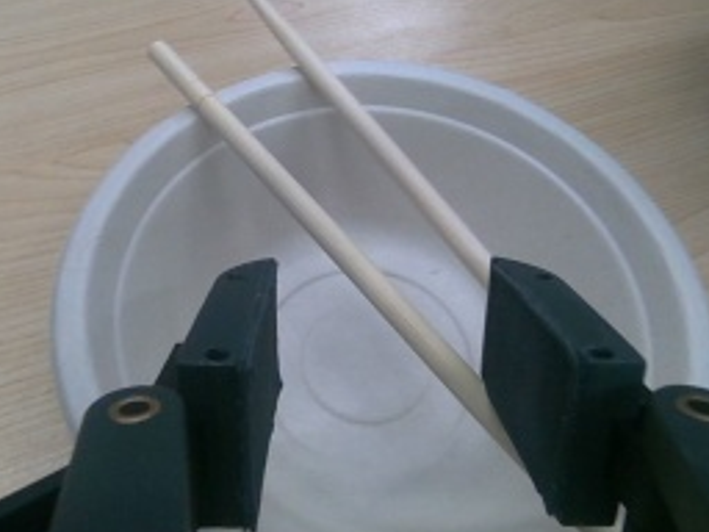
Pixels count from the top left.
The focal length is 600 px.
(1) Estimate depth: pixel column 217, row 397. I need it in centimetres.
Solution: 7.2 centimetres
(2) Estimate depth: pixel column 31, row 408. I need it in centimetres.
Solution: 14.8 centimetres
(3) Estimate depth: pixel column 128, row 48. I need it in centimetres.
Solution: 22.5 centimetres
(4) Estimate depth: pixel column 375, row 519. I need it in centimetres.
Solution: 14.2 centimetres
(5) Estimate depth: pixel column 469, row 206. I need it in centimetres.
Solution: 17.0 centimetres
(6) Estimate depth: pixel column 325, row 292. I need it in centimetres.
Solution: 17.5 centimetres
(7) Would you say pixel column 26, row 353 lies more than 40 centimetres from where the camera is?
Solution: no
